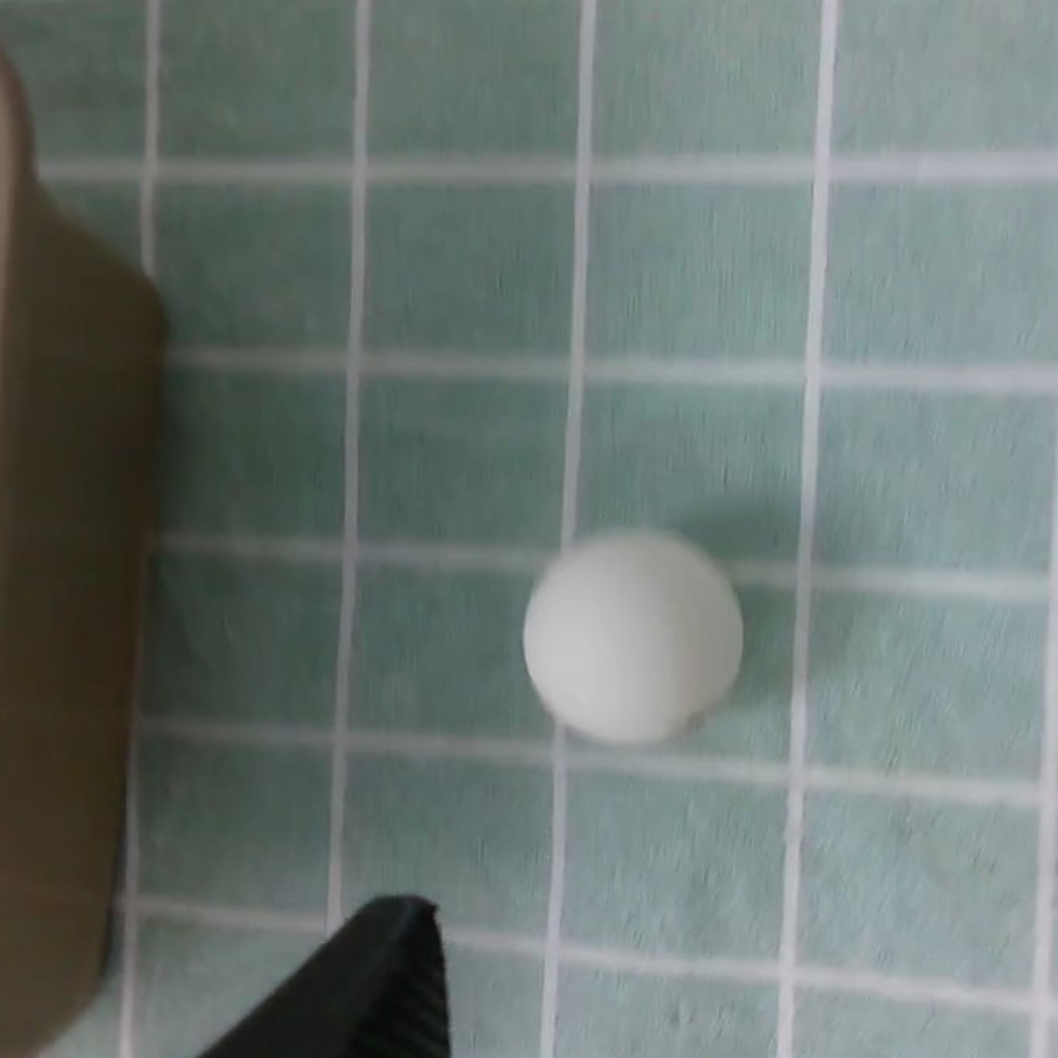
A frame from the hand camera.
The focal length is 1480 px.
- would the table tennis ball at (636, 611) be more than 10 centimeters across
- no
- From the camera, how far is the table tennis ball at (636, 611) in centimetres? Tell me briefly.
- The distance between the lens and the table tennis ball at (636, 611) is 26.4 centimeters.
